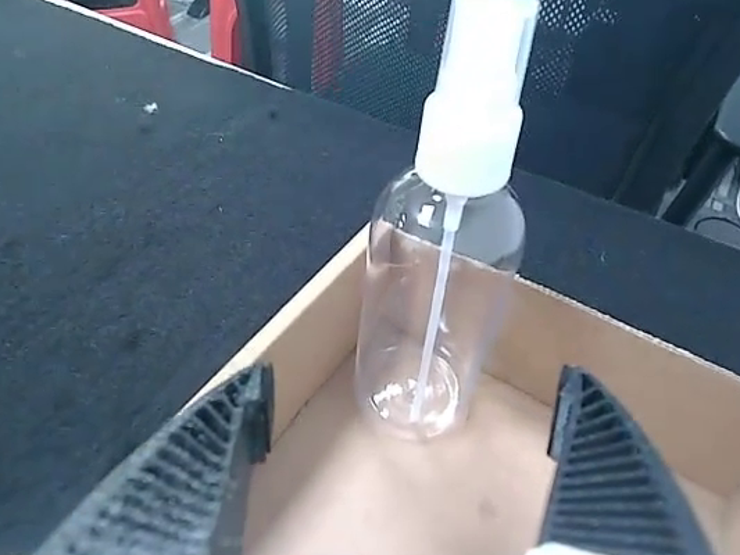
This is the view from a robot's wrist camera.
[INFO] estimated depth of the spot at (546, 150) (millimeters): 551
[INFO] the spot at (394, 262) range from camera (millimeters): 177
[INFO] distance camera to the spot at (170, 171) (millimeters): 327
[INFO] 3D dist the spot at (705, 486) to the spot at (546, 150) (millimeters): 375
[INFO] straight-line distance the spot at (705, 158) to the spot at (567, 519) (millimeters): 670
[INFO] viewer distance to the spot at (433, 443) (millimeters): 228
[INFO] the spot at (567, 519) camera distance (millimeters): 93
